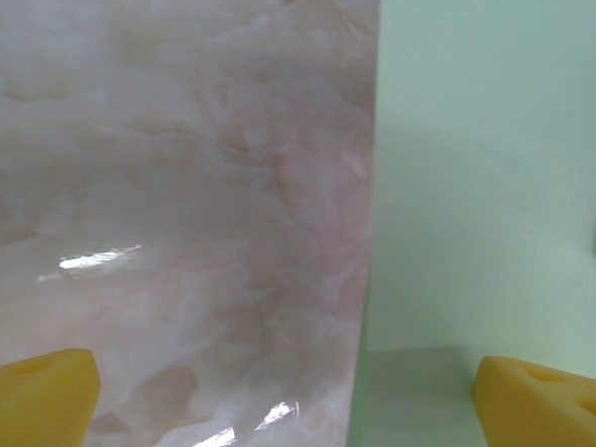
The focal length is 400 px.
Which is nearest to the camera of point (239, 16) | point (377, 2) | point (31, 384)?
point (31, 384)

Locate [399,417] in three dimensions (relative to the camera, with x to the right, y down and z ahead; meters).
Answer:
(0.026, 0.050, 0.102)

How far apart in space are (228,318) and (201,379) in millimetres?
25

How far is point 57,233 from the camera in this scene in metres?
0.126

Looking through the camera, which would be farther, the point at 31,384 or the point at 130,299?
the point at 130,299

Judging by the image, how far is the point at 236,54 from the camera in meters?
0.168

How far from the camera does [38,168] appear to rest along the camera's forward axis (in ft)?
0.405

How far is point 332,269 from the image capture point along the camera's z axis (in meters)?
0.196

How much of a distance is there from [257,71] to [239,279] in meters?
0.090

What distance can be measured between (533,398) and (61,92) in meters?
0.153

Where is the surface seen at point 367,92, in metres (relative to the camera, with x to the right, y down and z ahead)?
(0.037, -0.070, 0.215)

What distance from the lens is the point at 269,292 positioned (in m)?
0.174

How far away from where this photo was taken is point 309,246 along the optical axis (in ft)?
0.617

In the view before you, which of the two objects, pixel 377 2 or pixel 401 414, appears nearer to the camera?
pixel 401 414

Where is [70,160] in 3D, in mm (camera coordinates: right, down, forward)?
(-76, -21, 129)

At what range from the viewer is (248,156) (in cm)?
17.0

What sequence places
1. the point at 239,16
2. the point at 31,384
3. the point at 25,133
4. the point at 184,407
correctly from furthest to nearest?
the point at 239,16, the point at 184,407, the point at 25,133, the point at 31,384

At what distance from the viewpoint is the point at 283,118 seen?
0.182 m

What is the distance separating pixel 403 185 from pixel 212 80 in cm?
9.8

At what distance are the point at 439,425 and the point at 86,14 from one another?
0.549ft

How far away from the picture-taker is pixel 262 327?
0.171 metres

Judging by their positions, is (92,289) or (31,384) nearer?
(31,384)
